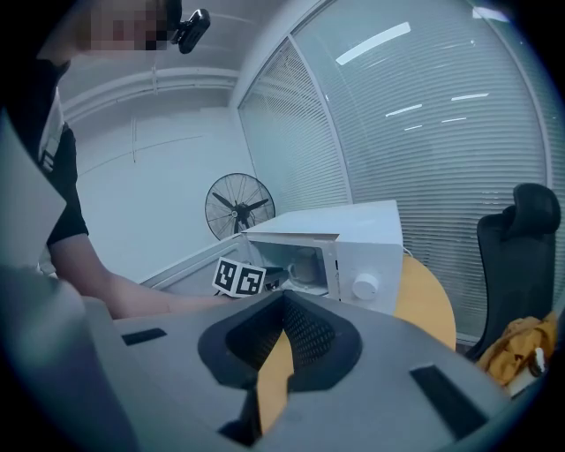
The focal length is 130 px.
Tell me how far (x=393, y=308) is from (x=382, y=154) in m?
0.700

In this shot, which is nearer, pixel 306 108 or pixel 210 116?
pixel 306 108

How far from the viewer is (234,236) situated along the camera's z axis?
0.430 meters

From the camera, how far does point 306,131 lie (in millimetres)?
828

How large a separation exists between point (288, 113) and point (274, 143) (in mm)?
295

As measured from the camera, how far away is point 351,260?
186mm

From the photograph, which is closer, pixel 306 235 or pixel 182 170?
pixel 306 235

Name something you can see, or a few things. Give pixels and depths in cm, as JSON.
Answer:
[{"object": "microwave", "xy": [353, 247], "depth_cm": 17.9}]

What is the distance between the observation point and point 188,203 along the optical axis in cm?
132.2

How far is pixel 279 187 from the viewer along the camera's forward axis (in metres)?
1.279

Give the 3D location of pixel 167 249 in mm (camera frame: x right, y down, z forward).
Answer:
(-1291, 267, 1201)

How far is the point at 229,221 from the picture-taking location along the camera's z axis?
1350 mm

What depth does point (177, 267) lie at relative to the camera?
28.2 centimetres

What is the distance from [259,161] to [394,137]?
4.144 feet

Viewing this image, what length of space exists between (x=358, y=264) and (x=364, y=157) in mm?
694

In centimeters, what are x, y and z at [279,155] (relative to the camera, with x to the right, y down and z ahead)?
(-3.6, -62.6, 112.2)

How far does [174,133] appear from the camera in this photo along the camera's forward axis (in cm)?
116.4

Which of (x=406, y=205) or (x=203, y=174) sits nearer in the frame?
(x=406, y=205)
